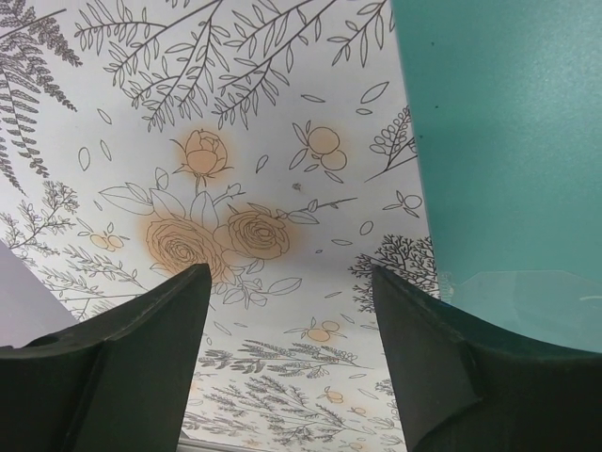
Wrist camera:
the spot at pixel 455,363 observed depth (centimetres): 7.4
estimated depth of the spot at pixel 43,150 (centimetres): 15.3
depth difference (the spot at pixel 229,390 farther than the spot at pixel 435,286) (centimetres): 10.8
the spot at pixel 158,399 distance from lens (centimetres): 9.5
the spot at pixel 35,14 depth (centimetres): 11.6
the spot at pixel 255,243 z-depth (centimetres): 15.7
